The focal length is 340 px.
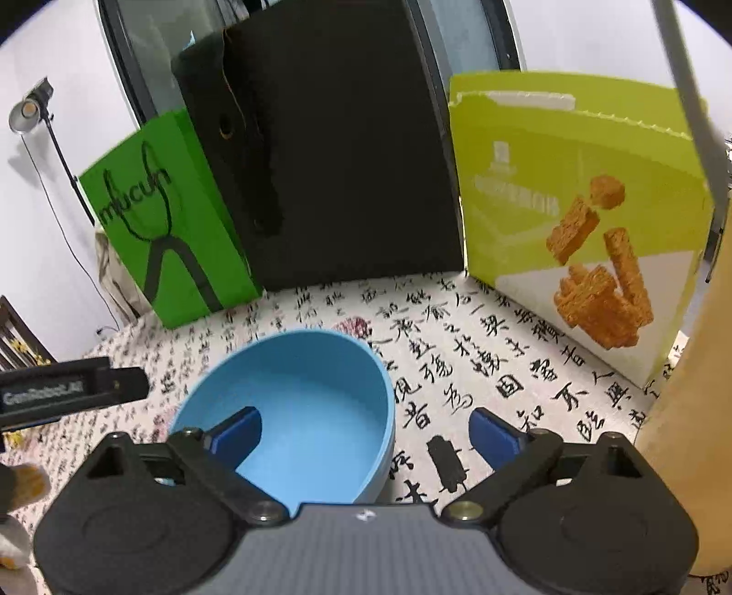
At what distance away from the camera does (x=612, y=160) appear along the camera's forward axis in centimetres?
14.0

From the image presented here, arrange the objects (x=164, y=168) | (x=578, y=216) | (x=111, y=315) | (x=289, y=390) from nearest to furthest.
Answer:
(x=578, y=216)
(x=289, y=390)
(x=164, y=168)
(x=111, y=315)

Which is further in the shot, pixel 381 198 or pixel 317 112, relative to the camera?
pixel 381 198

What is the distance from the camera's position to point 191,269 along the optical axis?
40.7cm

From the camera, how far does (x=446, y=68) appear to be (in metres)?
1.665

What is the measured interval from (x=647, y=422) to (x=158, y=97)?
2192 mm

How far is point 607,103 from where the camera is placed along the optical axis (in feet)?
0.401

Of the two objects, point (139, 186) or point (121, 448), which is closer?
point (121, 448)

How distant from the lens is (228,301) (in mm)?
443

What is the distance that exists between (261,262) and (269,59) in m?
0.248

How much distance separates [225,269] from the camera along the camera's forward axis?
0.414m

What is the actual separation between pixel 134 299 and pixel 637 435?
139.0cm

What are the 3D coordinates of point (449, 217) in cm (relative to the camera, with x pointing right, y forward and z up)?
(8.1, 32.1, 11.2)

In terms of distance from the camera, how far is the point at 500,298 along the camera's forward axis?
1.017ft

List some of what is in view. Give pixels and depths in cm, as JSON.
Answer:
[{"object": "lime snack box", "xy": [581, 206], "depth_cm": 17.9}, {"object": "calligraphy tablecloth", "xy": [503, 366], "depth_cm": 25.1}, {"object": "light blue bowl", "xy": [302, 403], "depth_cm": 25.3}]

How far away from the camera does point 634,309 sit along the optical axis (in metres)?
0.173

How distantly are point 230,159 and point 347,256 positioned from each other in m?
0.176

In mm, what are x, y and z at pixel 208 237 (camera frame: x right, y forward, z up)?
(-199, 382, 115)
